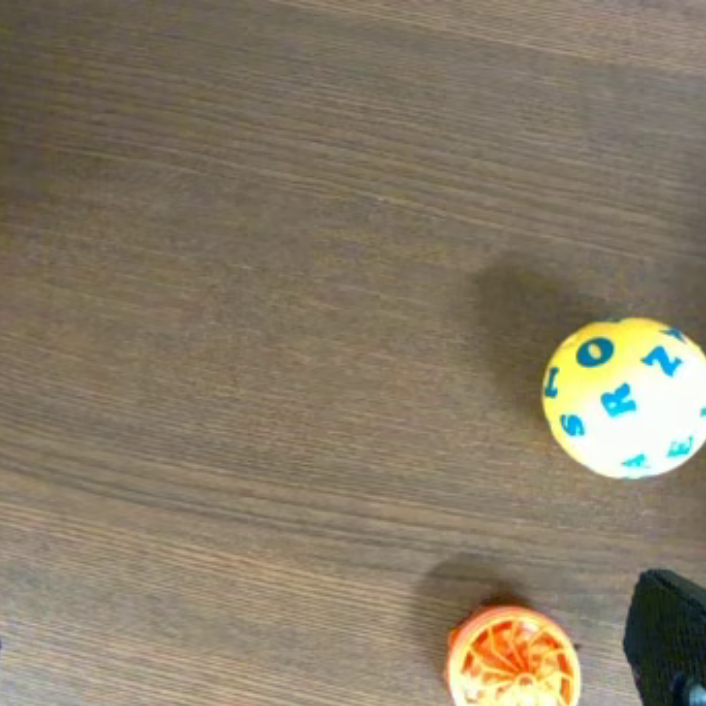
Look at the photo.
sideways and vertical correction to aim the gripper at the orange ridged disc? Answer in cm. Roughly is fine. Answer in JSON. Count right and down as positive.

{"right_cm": 8, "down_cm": 15}

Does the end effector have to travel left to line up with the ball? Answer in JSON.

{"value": false}

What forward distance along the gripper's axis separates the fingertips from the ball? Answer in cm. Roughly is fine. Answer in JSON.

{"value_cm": 15}

